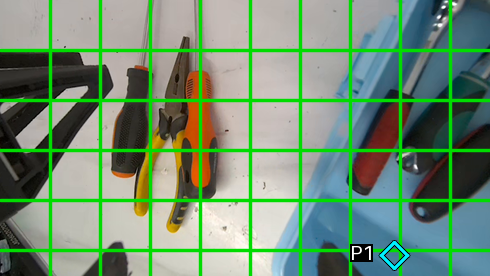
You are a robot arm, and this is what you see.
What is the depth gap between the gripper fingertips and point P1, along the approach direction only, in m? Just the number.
0.062
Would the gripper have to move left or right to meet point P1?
right
